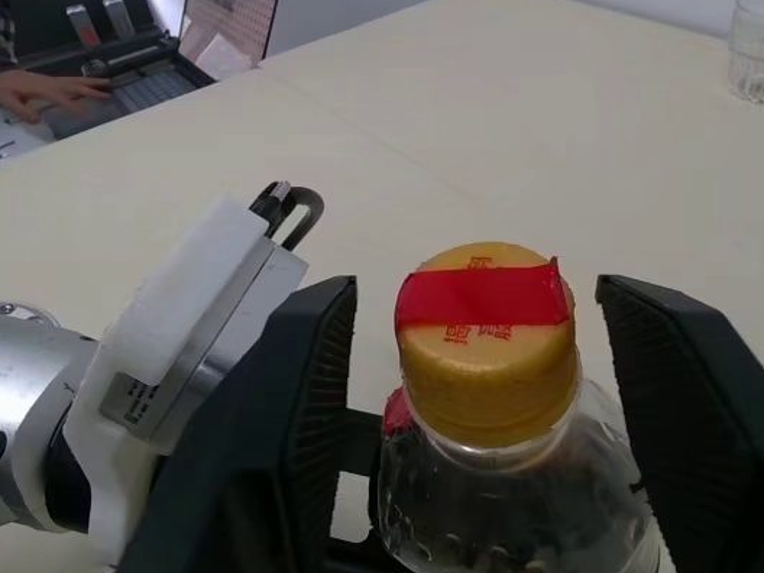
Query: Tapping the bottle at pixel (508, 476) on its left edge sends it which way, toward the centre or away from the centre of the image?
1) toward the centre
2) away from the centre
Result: 2
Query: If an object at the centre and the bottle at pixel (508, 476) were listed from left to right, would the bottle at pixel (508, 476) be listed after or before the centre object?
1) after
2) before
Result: 1
